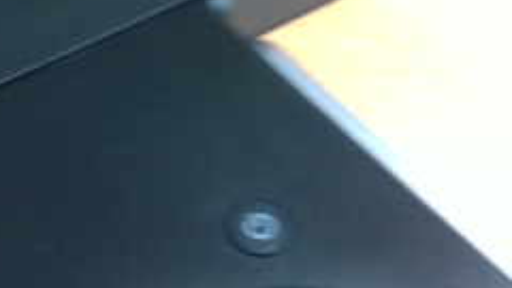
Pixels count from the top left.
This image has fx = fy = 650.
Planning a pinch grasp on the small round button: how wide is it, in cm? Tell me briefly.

Looks like 1.2 cm.

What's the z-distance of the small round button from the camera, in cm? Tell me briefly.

Somewhere near 12.5 cm.

